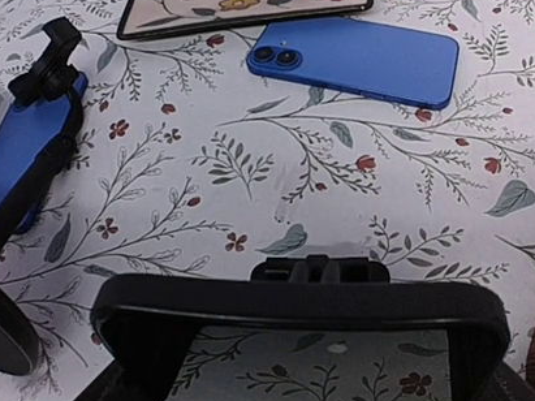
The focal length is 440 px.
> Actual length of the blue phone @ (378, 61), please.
5.7 inches.
